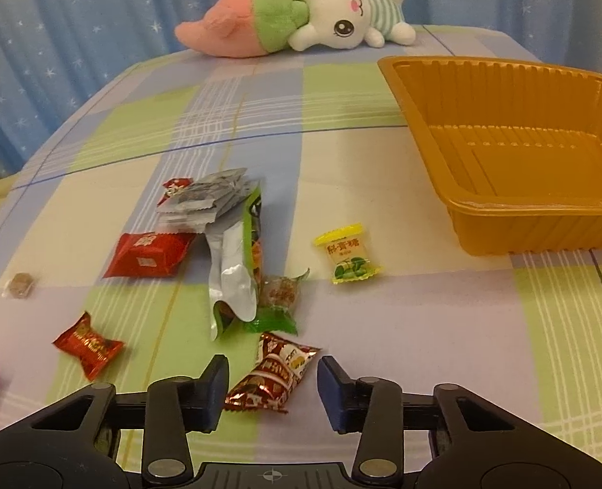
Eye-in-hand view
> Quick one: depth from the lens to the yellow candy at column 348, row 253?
roughly 215 millimeters
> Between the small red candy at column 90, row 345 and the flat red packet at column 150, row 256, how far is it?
roughly 71 millimeters
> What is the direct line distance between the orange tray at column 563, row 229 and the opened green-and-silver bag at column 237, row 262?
roughly 198 millimeters
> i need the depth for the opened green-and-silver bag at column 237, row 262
roughly 203 millimeters
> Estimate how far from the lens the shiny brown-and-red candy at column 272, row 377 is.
roughly 163 millimeters
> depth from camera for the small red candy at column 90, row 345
roughly 188 millimeters
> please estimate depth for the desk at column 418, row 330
roughly 186 millimeters
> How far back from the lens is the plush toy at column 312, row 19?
roughly 462 millimeters
